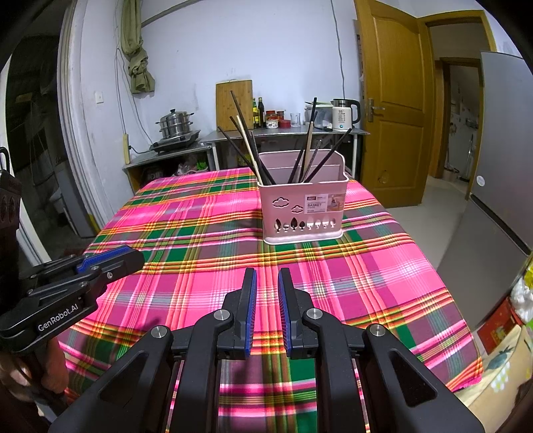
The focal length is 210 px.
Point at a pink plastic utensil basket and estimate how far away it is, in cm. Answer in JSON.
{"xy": [298, 212], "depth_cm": 33.3}
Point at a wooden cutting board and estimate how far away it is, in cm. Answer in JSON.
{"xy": [226, 109], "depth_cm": 150.7}
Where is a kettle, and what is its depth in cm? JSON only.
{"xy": [343, 122], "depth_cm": 121.6}
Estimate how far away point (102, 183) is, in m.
1.06
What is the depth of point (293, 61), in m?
1.33
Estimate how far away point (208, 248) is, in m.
0.37
